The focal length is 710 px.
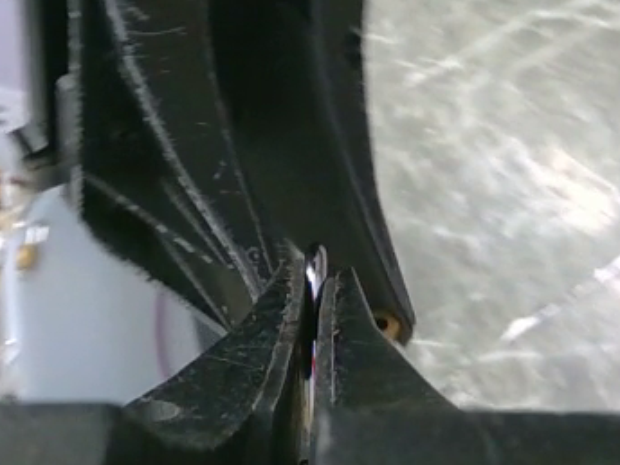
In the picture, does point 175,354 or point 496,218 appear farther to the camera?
point 175,354

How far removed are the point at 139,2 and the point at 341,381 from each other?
3.46 inches

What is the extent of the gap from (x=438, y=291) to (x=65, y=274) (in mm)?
577

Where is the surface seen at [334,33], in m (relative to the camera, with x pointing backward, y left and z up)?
(-0.169, -0.006, 0.048)

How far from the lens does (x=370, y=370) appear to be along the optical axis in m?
0.09

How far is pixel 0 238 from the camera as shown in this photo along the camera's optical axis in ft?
3.55

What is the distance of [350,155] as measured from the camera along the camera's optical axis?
7.01 inches

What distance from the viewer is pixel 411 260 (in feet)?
1.52

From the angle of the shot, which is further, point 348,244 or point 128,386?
point 128,386

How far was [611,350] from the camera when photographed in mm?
352

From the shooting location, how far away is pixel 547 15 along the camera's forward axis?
42.0 centimetres

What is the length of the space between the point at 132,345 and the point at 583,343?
47.6 cm

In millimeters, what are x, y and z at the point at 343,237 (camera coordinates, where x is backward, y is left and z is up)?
(-184, -9, -1)

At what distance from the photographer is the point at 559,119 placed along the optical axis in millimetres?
400

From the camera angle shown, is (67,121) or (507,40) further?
(507,40)

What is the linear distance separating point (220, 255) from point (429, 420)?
5.67 inches

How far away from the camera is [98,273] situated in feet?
2.66

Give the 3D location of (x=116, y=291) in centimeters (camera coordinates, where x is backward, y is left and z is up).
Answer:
(-76.8, 20.5, -6.1)

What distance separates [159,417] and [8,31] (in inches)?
18.29

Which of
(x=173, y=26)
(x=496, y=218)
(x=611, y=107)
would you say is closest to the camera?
(x=173, y=26)

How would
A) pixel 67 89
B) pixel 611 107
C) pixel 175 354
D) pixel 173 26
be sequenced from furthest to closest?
pixel 175 354
pixel 611 107
pixel 67 89
pixel 173 26

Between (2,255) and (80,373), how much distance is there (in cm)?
36.2

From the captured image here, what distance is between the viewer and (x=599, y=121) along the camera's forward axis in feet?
1.25
